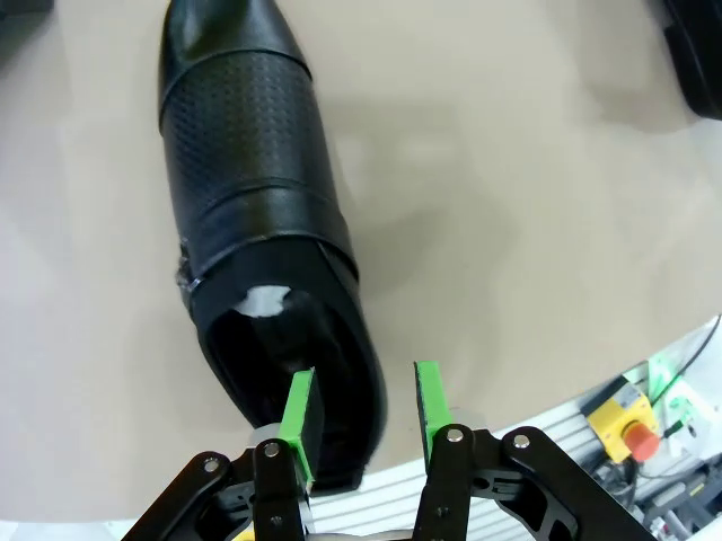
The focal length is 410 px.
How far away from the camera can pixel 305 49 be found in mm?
202

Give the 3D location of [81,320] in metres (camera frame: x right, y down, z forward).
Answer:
(-0.199, 0.030, 0.239)

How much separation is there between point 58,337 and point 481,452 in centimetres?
29.5

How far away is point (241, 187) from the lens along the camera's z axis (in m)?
0.152

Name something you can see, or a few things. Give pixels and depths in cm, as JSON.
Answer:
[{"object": "black perforated shoe", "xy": [244, 169], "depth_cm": 15.4}]

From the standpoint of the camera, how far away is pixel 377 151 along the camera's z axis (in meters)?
0.221

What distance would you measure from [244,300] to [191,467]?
0.208 feet

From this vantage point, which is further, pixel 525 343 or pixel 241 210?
pixel 525 343

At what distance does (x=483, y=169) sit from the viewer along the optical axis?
0.744 ft

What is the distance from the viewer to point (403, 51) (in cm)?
20.5

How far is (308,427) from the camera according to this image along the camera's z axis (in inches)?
4.77

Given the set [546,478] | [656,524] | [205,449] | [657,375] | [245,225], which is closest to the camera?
[546,478]

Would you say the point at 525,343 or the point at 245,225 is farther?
the point at 525,343

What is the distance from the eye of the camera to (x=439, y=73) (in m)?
0.210

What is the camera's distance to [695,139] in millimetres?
225

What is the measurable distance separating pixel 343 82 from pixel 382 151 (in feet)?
0.147

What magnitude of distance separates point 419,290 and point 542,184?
101 millimetres

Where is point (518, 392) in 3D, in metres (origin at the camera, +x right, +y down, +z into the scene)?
(0.110, 0.083, 0.273)
